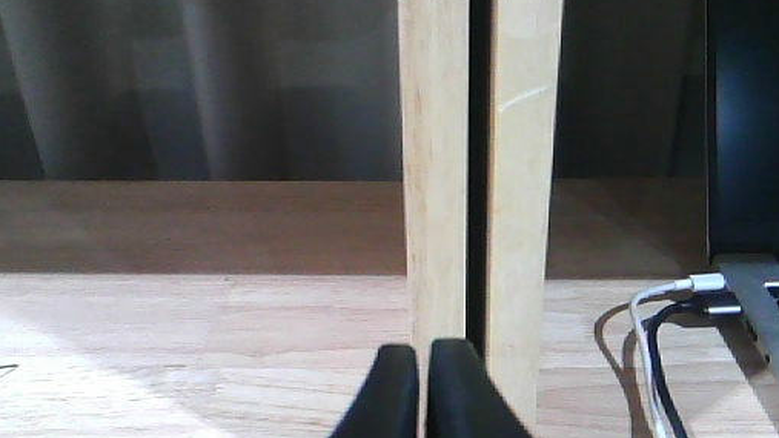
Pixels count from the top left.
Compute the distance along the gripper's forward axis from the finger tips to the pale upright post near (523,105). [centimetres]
10.1 centimetres
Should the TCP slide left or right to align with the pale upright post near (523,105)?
Right
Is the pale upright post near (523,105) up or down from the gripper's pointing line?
Up
